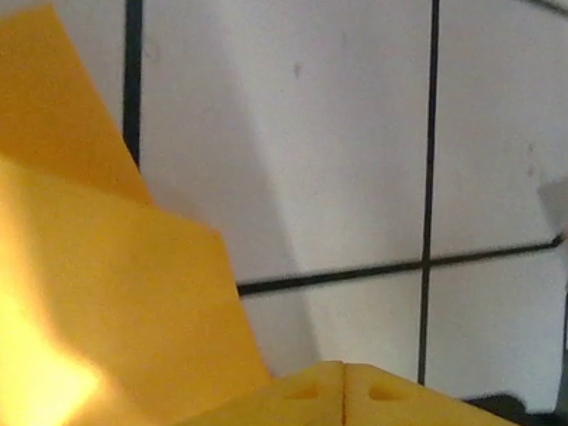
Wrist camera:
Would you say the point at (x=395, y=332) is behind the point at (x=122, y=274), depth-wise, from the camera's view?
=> yes
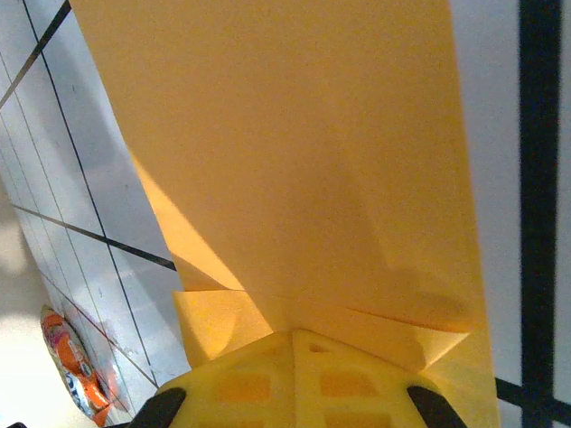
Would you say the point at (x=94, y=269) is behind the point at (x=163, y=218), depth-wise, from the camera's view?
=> yes
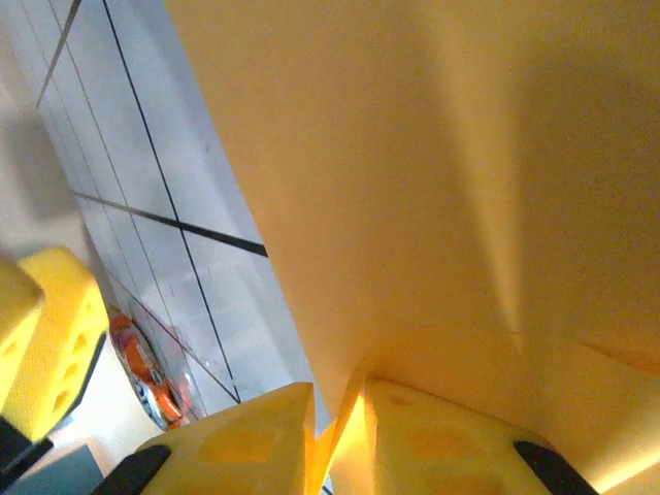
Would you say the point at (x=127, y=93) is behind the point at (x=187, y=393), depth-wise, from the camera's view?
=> no
